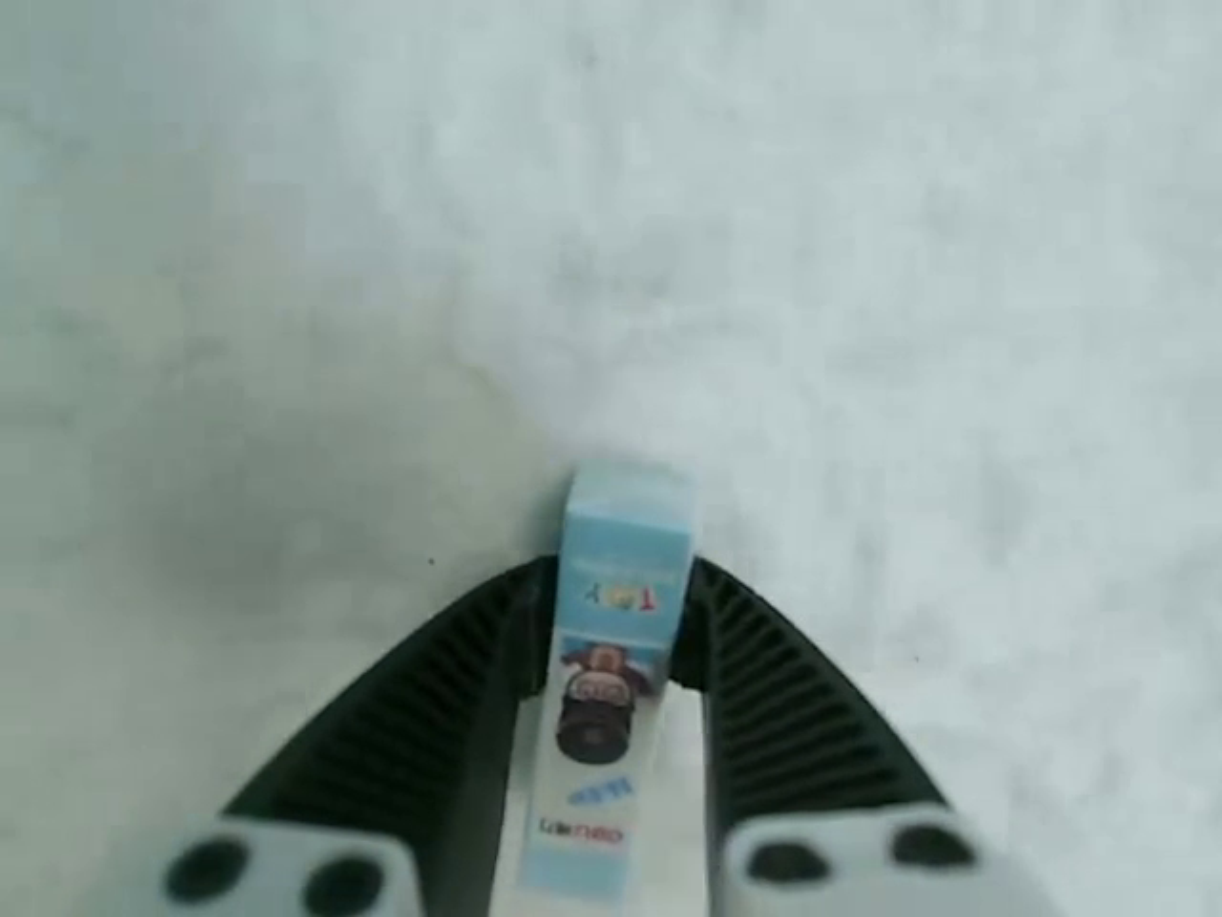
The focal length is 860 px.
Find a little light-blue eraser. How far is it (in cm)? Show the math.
Location: (615, 526)
Edges: (549, 678), (661, 693)
Span in pixels = √((661 − 549)² + (693 − 678)²) = 113 px
Physical span ≈ 1.7 cm
Distance = focal length × physical span ÷ span in pixels = 860 × 1.7 ÷ 113 = 12.9 cm
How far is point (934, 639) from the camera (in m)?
0.149
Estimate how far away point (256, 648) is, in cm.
15.0
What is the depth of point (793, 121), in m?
0.122
